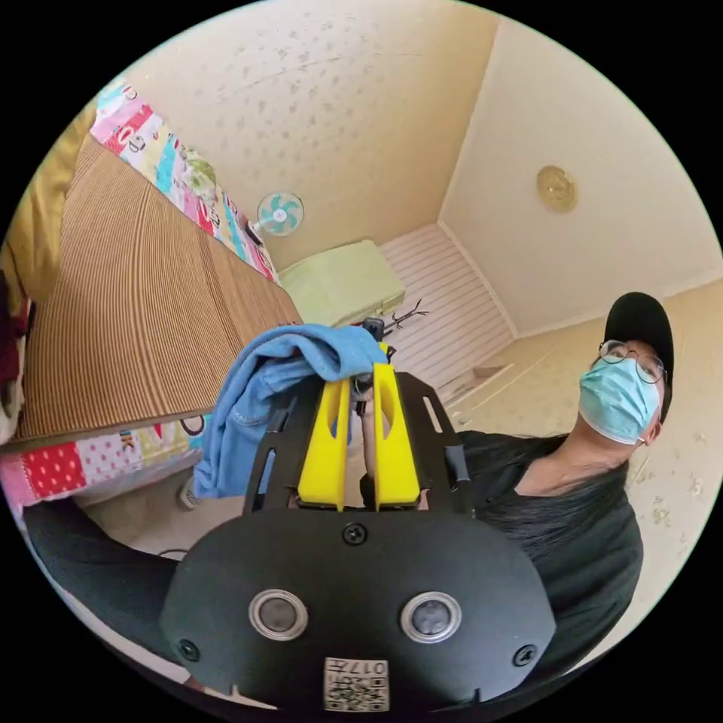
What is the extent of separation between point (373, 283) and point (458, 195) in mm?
1666

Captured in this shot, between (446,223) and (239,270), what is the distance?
116.29 inches

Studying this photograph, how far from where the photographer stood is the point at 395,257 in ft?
8.733

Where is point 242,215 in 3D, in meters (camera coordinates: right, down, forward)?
(-0.957, -1.198, 1.229)

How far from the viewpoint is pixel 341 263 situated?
224.6 centimetres

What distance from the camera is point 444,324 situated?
269.0 cm

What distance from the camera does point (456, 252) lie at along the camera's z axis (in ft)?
8.809

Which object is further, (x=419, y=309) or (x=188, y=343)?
(x=419, y=309)

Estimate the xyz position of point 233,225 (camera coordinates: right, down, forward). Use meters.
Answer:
(-0.851, -0.923, 1.015)

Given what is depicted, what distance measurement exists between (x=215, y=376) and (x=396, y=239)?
296.4 centimetres

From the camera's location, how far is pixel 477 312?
269.3 cm

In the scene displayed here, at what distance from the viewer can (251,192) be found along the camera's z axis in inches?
43.75

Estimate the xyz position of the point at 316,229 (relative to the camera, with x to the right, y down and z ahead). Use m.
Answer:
(-0.497, -1.426, 1.855)

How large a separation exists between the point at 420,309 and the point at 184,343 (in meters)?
2.656

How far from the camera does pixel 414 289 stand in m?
2.679

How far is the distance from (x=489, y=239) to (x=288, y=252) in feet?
7.891

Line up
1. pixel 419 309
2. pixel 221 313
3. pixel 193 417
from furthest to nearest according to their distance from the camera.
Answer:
pixel 419 309 → pixel 221 313 → pixel 193 417

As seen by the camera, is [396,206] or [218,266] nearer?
[218,266]

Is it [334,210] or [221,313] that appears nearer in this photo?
[221,313]

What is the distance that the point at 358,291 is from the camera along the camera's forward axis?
2.286 metres

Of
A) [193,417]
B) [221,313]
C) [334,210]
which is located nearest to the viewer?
[193,417]

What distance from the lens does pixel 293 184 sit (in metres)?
1.236

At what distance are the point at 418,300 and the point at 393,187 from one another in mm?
1434
